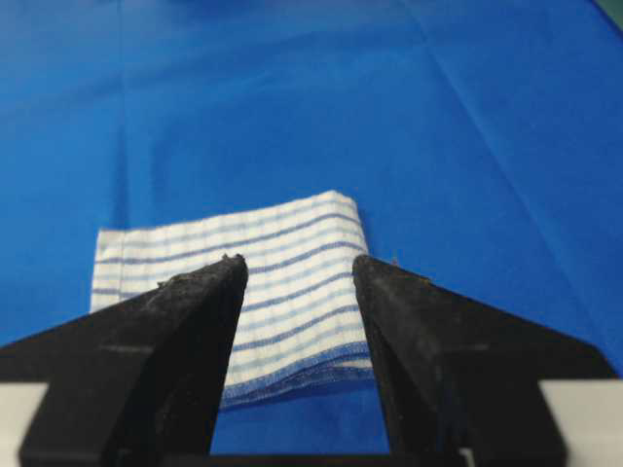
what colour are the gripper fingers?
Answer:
The gripper fingers are black.
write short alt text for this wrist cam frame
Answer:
A two-fingered gripper over a striped cloth lying on a blue covering.
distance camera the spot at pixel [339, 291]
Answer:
From the viewpoint of this photo, the spot at pixel [339, 291] is 0.373 m away.
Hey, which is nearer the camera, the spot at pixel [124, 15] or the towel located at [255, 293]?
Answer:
Comparing the spot at pixel [124, 15] and the towel located at [255, 293], the smaller distance from the camera belongs to the towel located at [255, 293].
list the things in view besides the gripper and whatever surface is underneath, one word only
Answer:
cloth
